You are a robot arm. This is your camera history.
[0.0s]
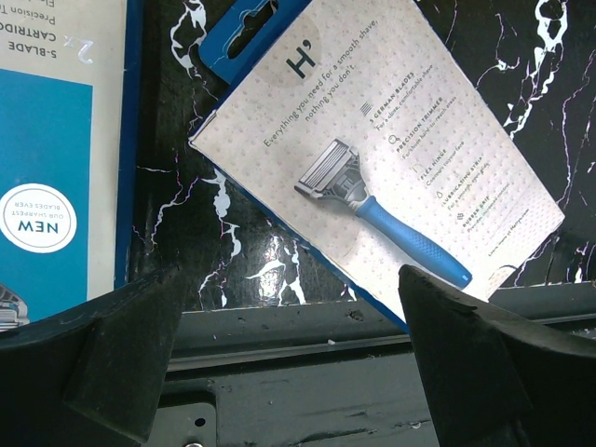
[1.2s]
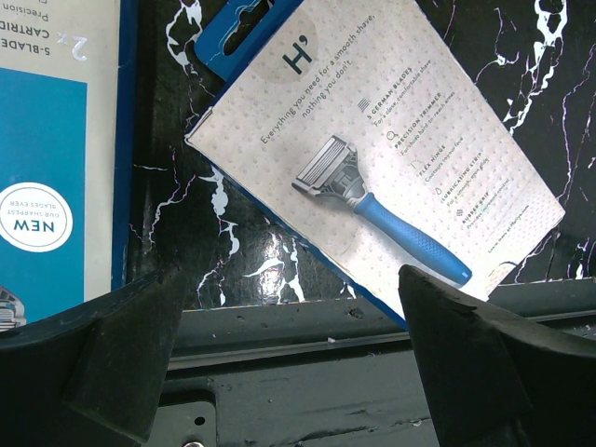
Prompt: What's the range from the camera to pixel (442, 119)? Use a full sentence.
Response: The camera sees pixel (442, 119) at a depth of 174 mm.

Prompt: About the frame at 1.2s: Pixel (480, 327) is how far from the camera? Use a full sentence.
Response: The distance from the camera to pixel (480, 327) is 86 mm.

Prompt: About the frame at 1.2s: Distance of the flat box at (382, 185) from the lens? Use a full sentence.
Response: The image puts the flat box at (382, 185) at a depth of 174 mm.

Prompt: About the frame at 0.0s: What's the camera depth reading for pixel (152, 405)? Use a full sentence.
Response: The depth of pixel (152, 405) is 115 mm.

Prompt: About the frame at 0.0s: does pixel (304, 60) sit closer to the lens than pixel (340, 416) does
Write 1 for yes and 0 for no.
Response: 1

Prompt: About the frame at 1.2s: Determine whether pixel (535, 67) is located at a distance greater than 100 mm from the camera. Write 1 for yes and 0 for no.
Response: 1

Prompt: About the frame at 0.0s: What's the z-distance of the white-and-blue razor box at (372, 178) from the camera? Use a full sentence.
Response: Seen from the camera, the white-and-blue razor box at (372, 178) lies at a depth of 173 mm.

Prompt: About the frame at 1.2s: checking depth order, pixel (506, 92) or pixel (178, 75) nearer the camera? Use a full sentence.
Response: Pixel (506, 92) and pixel (178, 75) differ in depth, and the closer of them is pixel (178, 75).

